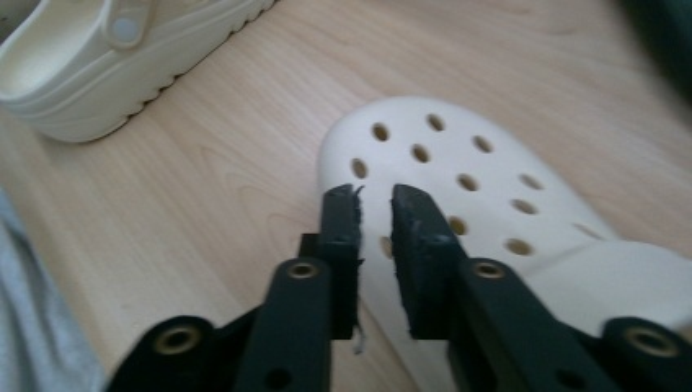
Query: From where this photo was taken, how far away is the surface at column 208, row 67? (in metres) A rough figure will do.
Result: Approx. 0.28 m.
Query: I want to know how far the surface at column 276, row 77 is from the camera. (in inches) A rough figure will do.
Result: Approx. 10 in.
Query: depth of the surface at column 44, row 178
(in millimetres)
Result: Approx. 262 mm.
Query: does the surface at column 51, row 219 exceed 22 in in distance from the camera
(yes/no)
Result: No.
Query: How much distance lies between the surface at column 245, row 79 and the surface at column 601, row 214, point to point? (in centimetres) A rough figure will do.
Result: Approx. 24 cm.
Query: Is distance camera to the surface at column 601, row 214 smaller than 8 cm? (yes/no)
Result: No.
